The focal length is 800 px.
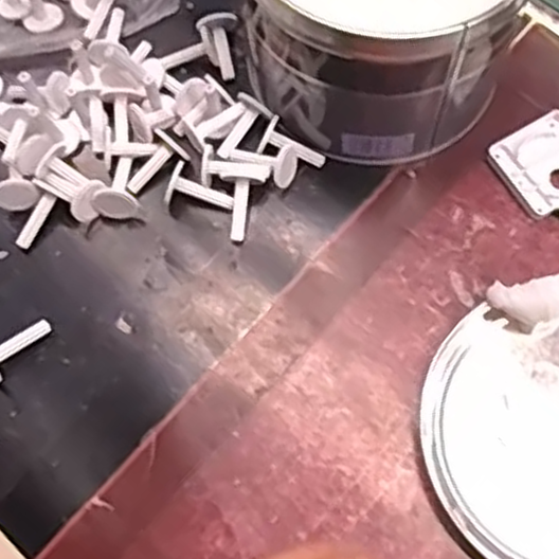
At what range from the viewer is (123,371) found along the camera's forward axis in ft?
1.191

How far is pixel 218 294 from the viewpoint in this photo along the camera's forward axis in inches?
14.71

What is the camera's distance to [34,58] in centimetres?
41.4

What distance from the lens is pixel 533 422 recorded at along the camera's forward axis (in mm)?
350

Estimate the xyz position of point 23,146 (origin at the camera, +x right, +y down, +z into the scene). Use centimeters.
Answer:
(-12.1, -6.3, 38.3)

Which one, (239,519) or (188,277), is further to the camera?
(188,277)

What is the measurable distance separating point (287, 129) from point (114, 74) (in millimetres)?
92

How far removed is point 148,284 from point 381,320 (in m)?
0.109

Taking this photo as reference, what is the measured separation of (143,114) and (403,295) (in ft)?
0.507

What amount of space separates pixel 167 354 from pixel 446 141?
17.0cm

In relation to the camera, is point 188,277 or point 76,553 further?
point 188,277

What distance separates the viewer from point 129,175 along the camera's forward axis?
0.391 meters

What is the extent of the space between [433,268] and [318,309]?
58mm

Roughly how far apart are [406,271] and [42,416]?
17.6 centimetres

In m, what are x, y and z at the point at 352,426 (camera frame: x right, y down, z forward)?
(0.032, 0.064, 0.351)

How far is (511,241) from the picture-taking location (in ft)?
1.238

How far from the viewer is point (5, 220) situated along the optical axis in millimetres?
388

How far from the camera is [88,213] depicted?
1.254 ft

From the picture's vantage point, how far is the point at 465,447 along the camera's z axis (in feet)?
1.132

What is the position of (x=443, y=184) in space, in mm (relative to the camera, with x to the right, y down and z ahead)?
(80, -46, 386)
